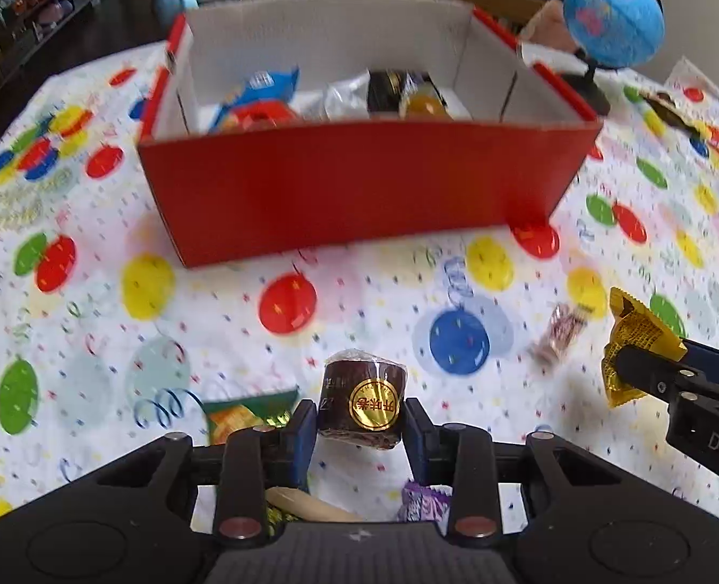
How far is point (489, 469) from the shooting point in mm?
78

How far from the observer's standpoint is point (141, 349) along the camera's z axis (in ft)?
0.735

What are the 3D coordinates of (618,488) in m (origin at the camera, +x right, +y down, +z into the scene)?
(0.052, 0.038, 0.061)

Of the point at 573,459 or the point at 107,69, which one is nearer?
the point at 573,459

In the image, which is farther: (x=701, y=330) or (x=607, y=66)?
(x=607, y=66)

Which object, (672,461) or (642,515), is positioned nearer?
(642,515)

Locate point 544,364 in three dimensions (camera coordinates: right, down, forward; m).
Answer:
(0.123, 0.047, 0.245)

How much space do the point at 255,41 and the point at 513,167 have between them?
0.263 meters

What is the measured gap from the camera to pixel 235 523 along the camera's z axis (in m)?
0.059

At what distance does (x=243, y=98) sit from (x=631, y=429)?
39.1 cm

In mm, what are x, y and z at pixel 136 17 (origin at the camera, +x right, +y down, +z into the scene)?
(-1803, -2274, 2330)

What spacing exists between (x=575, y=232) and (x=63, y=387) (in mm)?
411

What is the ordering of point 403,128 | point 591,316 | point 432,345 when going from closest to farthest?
point 403,128
point 432,345
point 591,316

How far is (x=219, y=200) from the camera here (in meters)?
0.209

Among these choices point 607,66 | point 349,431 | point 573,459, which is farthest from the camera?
point 607,66

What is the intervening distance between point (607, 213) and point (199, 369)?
37.4 centimetres

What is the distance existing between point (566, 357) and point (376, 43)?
33.6 cm

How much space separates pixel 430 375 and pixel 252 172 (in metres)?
0.153

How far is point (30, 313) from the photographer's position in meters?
0.225

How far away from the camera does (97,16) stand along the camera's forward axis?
96.47 inches

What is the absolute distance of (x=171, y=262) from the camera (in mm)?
258

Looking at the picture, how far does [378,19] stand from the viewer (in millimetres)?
327

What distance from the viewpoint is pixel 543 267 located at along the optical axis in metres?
0.288
